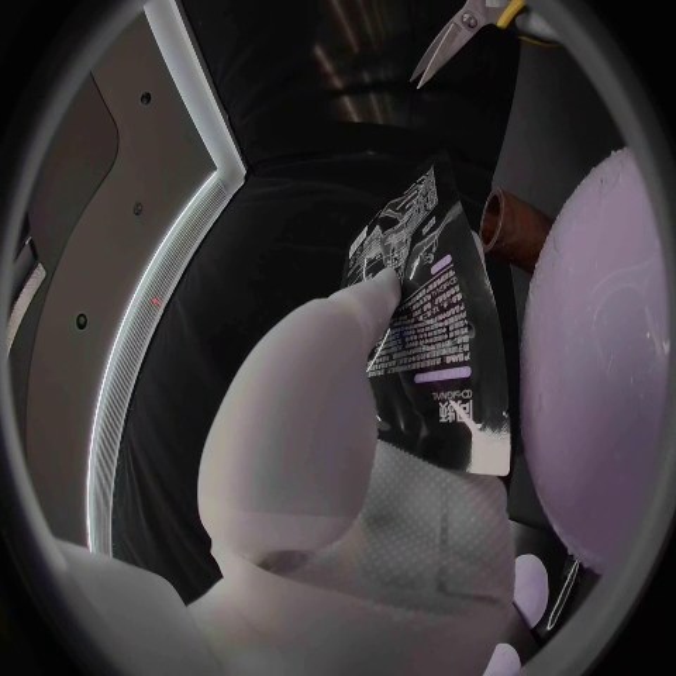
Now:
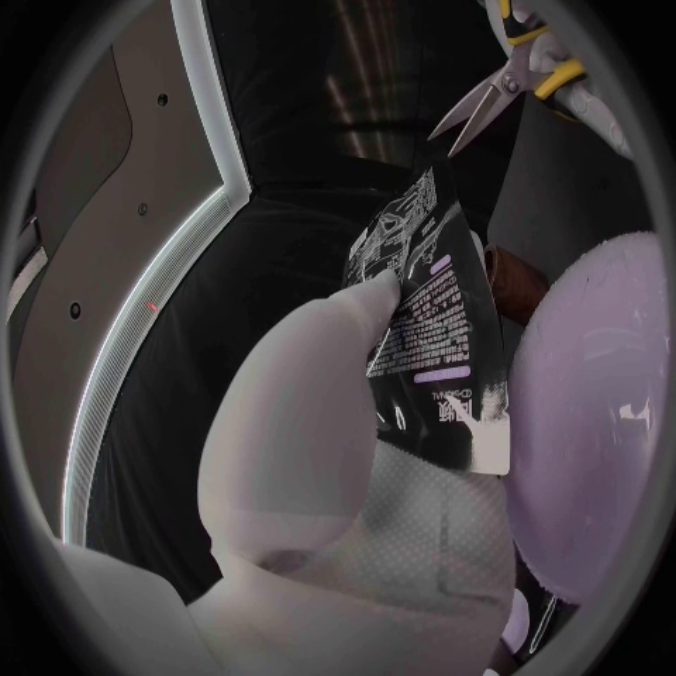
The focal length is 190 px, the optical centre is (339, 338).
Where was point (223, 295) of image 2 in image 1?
[226, 278]
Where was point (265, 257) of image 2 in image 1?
[266, 234]
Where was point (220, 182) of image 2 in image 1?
[213, 168]
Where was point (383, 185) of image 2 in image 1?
[382, 147]
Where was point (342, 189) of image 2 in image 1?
[340, 156]
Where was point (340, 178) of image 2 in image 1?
[336, 145]
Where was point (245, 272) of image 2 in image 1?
[247, 252]
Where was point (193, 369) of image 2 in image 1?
[203, 356]
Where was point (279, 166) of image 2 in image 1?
[272, 142]
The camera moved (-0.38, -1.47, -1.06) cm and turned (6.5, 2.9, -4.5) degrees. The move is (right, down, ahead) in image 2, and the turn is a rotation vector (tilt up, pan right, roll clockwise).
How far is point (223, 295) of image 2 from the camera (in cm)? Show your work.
Match in image 1: (226, 278)
Lens distortion: too large to triangulate
Depth ≈ 87.1 cm
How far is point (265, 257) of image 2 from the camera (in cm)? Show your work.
Match in image 1: (266, 234)
Lens distortion: too large to triangulate
Depth ≈ 94.7 cm
